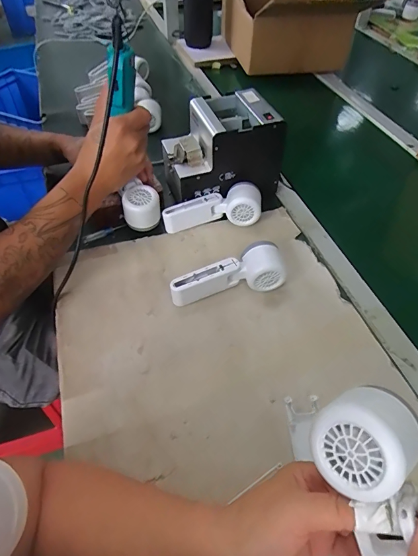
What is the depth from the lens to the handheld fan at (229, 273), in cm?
53.3
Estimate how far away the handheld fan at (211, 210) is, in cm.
63.1
